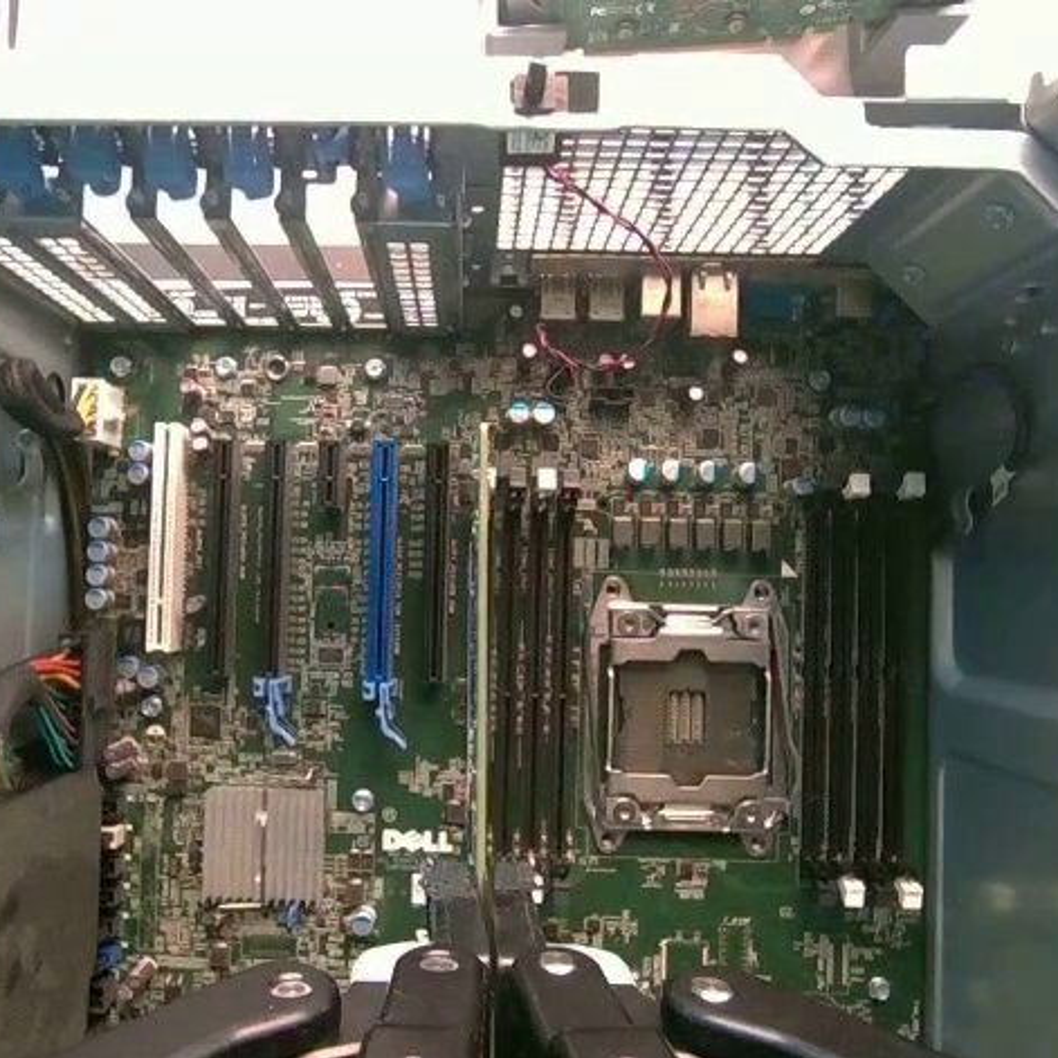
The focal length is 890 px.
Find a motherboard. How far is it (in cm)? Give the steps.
Pixel: (692, 717)
Edges: (120, 658), (924, 658)
Apparent size = 924 - 120 = 804 px
Actual size ~ 30.4 cm
Distance from the camera = focal length * actual size / apparent size = 890 * 30.4 / 804 = 33.7 cm
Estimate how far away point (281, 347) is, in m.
0.346
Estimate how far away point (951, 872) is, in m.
0.314
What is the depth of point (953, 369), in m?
0.318
